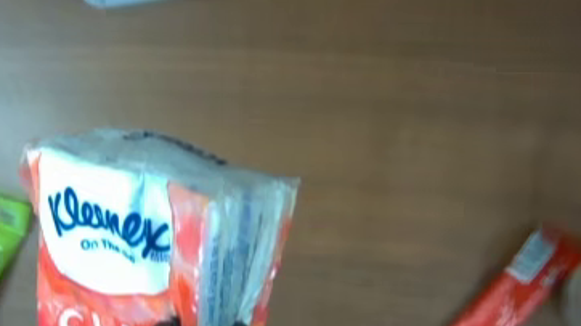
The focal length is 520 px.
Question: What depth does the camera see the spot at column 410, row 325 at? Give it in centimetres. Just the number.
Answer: 38.5

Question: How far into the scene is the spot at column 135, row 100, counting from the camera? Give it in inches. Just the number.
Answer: 15.8

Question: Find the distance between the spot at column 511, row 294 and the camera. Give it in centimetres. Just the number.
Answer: 37.6

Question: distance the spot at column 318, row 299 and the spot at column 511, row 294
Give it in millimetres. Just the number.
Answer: 127

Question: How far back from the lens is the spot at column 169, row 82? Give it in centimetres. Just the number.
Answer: 40.4

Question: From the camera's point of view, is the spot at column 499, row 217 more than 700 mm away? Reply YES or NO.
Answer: NO

